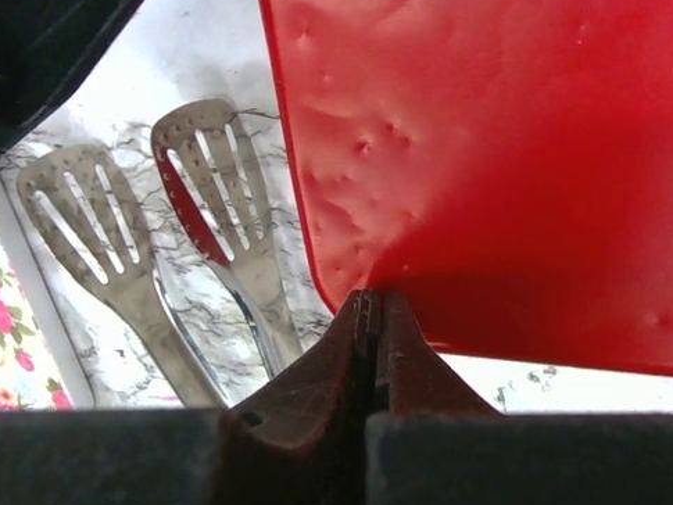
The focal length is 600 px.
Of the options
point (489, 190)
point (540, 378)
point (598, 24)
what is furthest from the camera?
point (540, 378)

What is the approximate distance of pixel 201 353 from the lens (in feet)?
0.963

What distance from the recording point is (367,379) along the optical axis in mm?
98

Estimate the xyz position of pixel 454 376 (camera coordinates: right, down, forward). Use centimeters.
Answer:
(1.8, 1.9, 9.2)

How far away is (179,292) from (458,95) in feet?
0.634

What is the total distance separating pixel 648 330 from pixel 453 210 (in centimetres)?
5.0

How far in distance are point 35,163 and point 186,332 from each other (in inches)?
3.83

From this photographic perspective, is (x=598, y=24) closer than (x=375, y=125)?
Yes

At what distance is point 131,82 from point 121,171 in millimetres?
40

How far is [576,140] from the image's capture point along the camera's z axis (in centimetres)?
11.6

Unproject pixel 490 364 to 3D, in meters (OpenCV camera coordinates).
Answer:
(0.059, 0.042, 0.225)

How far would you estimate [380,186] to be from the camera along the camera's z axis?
0.138 m

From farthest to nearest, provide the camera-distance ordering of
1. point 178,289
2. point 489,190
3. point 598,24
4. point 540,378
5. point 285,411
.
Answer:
point 178,289, point 540,378, point 489,190, point 598,24, point 285,411

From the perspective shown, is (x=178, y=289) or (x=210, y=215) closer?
(x=210, y=215)

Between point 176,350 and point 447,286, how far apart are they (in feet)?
0.535

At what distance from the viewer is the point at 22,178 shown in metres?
0.259

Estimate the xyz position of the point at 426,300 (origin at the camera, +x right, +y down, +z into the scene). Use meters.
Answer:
(0.022, 0.011, 0.144)

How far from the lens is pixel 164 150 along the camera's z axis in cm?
19.9

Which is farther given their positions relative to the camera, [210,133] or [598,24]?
[210,133]

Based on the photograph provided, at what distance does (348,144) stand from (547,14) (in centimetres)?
5.1

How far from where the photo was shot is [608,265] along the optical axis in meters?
0.123

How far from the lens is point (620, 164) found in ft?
0.373

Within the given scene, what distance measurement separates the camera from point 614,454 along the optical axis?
31 millimetres
